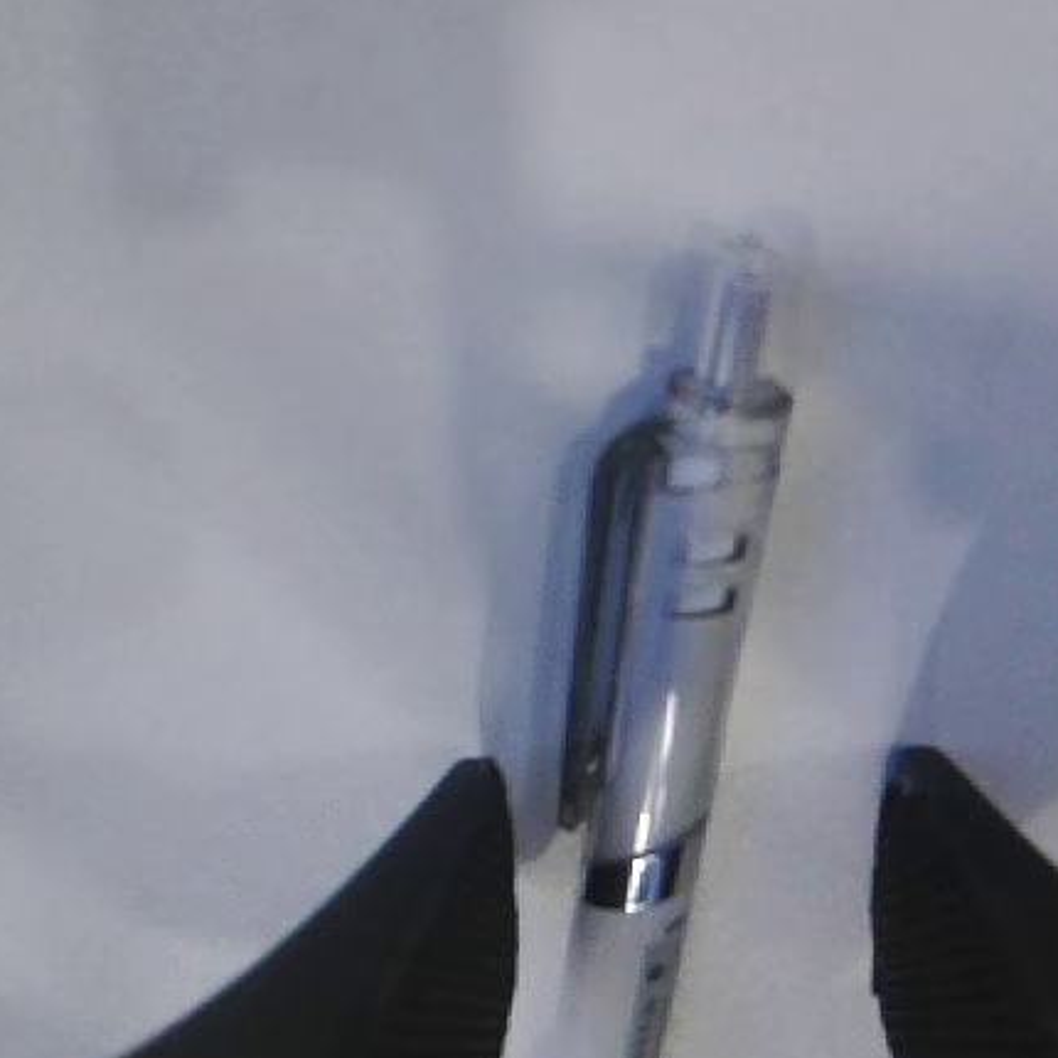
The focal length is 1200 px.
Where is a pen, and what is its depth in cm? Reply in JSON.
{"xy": [685, 483], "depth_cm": 10.1}
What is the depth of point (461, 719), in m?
0.122
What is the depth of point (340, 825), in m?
0.129
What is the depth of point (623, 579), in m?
0.106
